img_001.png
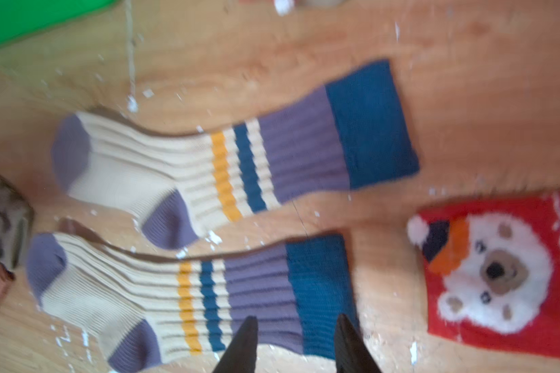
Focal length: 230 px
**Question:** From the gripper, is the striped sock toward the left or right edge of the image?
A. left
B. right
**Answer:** A. left

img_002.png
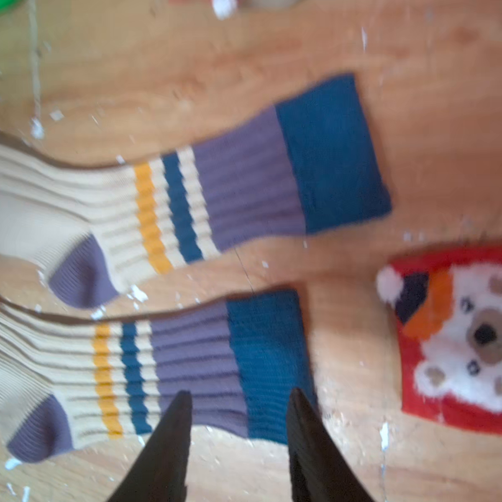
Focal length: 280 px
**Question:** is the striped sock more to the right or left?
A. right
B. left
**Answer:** B. left

